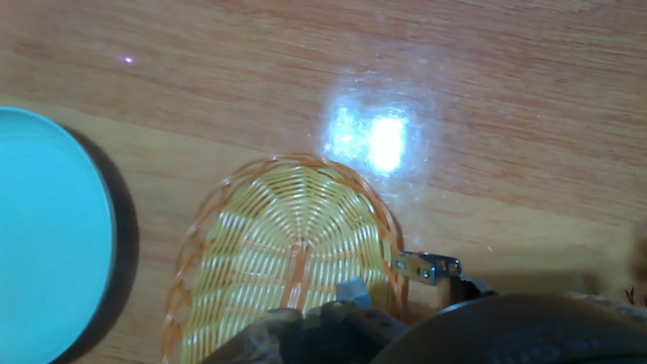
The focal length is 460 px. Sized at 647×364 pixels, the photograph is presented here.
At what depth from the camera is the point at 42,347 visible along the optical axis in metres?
0.343

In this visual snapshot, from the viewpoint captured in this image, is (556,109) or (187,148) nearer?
(556,109)

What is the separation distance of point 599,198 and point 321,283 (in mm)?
186

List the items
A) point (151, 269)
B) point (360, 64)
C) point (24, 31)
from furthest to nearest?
point (24, 31) → point (151, 269) → point (360, 64)

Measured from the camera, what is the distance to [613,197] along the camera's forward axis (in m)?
0.289

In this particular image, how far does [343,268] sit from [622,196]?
0.182m

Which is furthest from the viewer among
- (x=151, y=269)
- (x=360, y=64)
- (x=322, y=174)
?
(x=151, y=269)

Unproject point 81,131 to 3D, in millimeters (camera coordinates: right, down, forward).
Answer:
(-194, -42, 359)

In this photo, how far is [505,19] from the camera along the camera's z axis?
0.307 metres

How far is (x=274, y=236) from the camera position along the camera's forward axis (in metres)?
0.317

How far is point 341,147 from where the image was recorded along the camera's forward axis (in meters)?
0.322

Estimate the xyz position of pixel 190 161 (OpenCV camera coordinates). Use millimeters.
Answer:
(-104, -18, 342)

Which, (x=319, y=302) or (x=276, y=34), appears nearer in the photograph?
(x=319, y=302)

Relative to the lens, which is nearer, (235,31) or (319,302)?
(319,302)

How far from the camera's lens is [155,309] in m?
0.341

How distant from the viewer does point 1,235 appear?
362 mm

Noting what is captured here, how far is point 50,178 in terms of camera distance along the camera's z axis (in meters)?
0.357

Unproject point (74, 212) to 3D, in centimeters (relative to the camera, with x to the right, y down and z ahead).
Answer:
(-19.6, 2.1, 35.2)

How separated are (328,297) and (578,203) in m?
0.173

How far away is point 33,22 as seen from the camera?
1.217ft

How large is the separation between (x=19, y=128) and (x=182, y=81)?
5.26 inches

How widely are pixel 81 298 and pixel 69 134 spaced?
12.3 cm

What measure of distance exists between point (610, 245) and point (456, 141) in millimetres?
115
